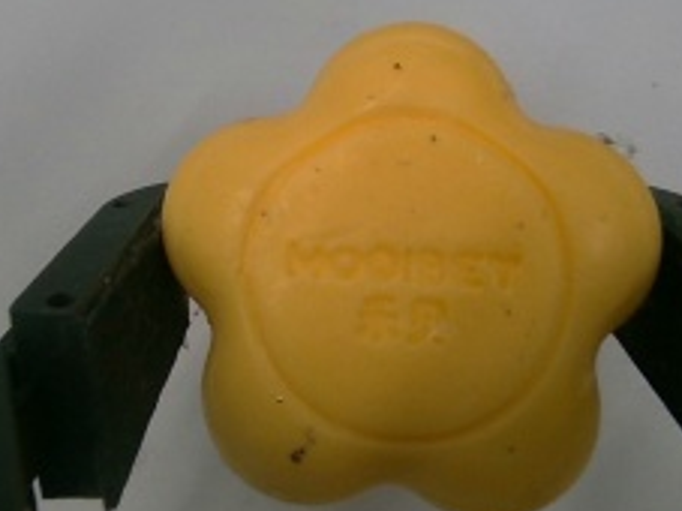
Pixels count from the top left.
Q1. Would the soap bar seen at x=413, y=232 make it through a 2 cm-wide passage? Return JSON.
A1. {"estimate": false}

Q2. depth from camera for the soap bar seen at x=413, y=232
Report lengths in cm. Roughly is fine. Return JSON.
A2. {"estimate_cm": 7}

